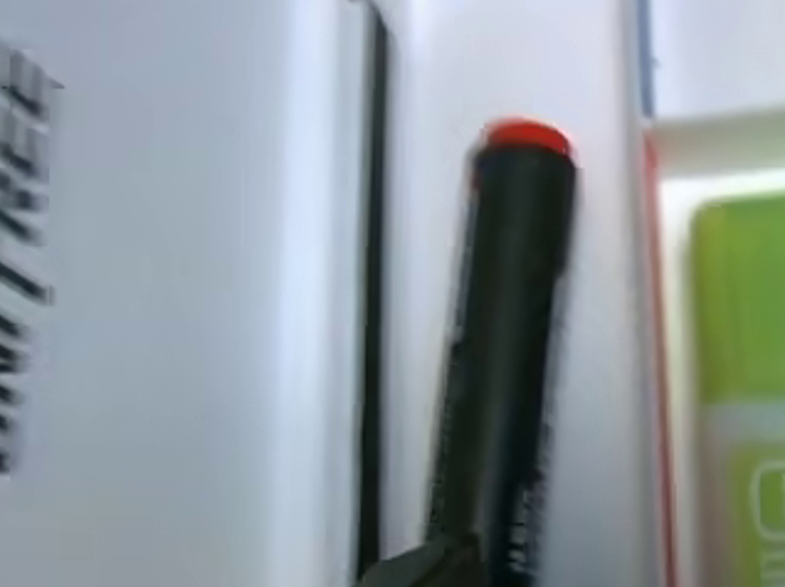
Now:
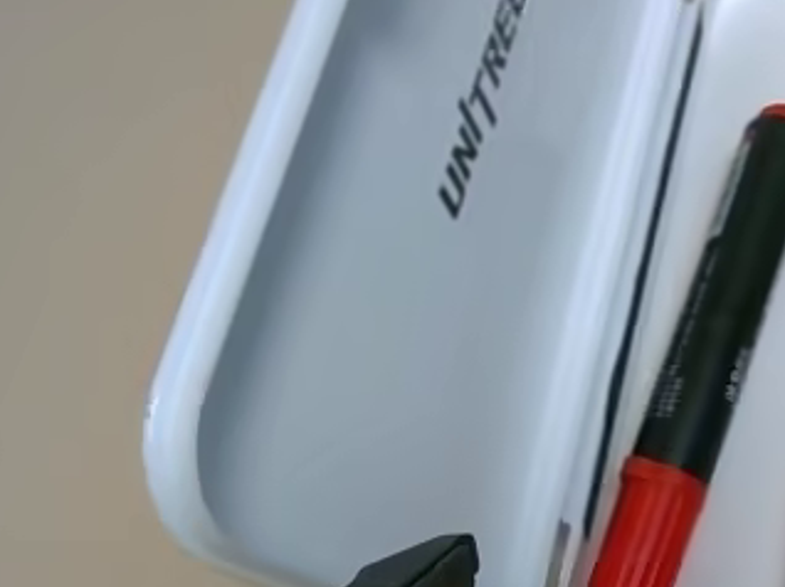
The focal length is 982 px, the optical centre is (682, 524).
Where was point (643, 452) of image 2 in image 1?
out of view
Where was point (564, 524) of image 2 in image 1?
out of view
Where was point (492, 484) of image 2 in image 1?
out of view
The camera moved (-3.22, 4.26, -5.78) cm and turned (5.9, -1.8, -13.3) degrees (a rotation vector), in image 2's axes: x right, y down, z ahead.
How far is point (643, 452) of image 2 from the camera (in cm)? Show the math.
Match in image 1: out of view, so can't triangulate
Depth by eye ≈ 19.5 cm
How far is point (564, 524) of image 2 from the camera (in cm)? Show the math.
Match in image 1: out of view, so can't triangulate
Depth by eye ≈ 20.0 cm
